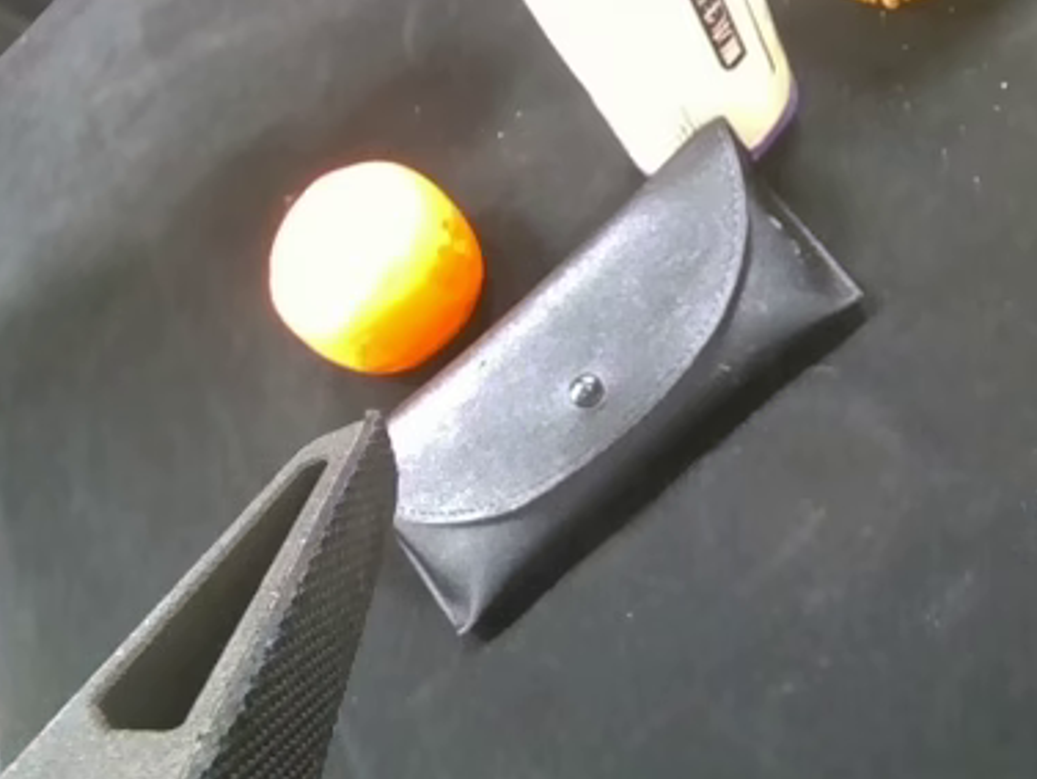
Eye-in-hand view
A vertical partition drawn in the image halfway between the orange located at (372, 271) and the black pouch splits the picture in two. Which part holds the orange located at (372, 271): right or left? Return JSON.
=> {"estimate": "left"}
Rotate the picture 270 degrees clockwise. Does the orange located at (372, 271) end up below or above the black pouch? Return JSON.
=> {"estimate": "below"}
